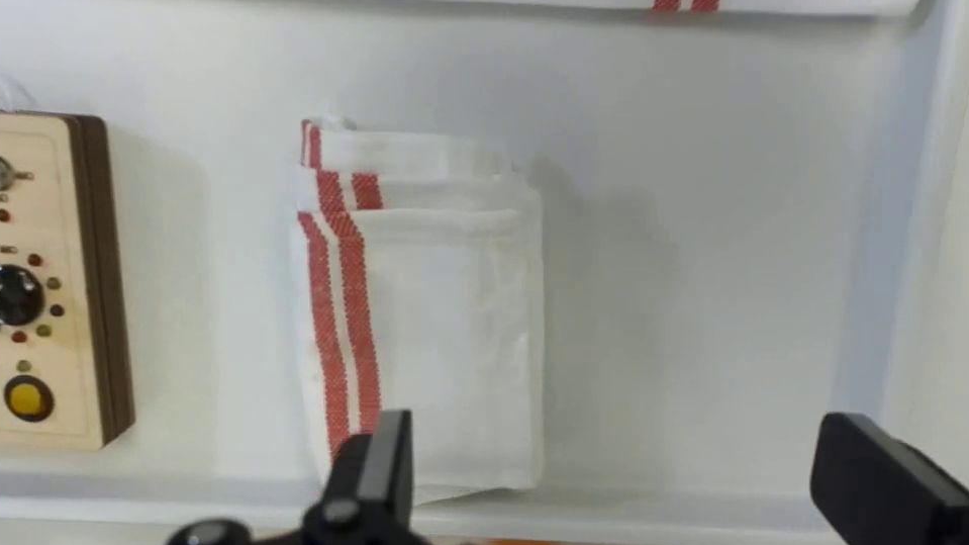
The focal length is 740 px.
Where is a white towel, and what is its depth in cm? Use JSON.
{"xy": [417, 274], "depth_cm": 30.4}
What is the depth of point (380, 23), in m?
0.306
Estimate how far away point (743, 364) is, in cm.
34.0
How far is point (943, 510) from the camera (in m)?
0.125
